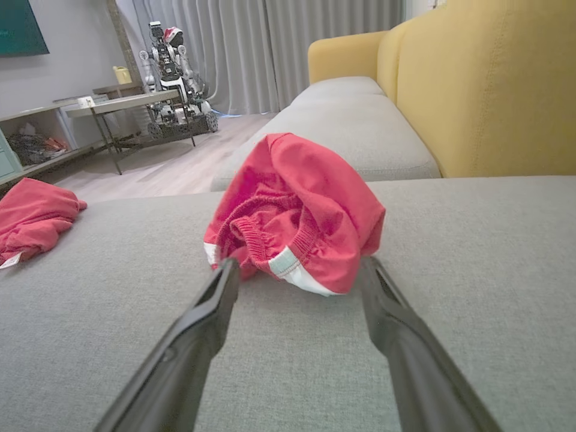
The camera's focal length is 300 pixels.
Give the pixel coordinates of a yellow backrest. [521, 90]
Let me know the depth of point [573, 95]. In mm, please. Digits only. 487
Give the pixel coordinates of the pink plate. no pink plate in this image
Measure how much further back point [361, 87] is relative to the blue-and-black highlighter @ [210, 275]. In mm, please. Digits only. not visible
